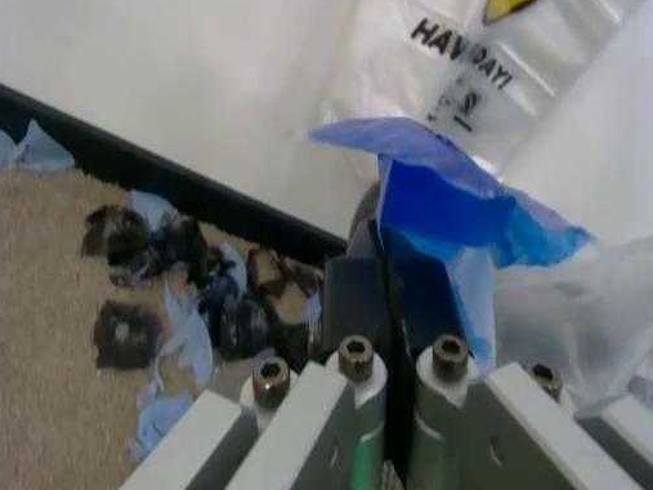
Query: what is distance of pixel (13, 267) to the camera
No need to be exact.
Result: 40 centimeters
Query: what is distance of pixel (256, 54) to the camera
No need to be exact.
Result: 44 centimeters
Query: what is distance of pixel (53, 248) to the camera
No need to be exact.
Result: 43 centimeters
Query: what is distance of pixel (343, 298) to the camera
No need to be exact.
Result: 11 centimeters
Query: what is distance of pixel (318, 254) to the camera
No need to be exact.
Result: 59 centimeters
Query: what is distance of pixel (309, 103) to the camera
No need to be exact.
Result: 48 centimeters
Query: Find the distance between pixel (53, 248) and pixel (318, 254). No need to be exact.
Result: 31 centimeters
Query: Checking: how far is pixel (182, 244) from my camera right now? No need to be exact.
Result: 50 centimeters
